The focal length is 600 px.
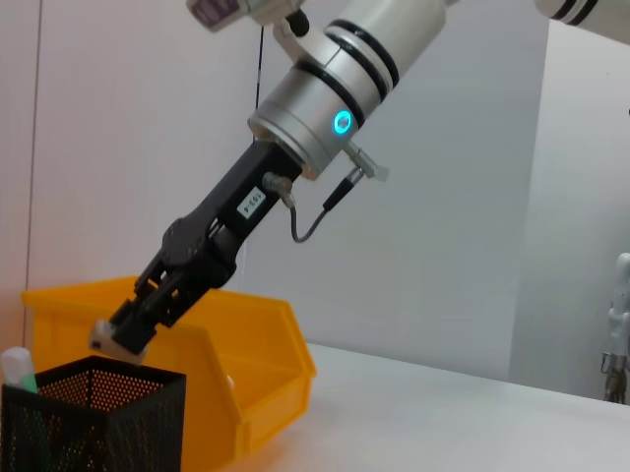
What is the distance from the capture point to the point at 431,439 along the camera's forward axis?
0.571m

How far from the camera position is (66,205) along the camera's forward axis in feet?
1.949

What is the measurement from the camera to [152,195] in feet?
2.341

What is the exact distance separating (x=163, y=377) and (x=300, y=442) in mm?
216

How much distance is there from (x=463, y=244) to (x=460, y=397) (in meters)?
0.220

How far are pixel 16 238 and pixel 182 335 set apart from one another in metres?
0.212

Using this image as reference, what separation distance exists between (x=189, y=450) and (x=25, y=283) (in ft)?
0.773

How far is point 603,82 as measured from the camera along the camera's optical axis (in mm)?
2264

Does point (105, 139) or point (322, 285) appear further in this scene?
point (322, 285)

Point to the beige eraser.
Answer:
(105,338)

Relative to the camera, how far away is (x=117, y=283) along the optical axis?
0.602 meters

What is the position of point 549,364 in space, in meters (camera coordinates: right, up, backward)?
(0.944, -0.492, -2.362)

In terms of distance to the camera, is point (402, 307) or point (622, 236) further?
point (622, 236)

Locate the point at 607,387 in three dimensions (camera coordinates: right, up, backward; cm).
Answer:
(109.6, -54.8, -221.5)

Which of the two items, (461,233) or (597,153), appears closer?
(461,233)

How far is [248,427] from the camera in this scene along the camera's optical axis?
43.6cm

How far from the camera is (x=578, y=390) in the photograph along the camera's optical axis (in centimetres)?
233.2

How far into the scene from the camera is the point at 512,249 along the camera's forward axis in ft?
2.649
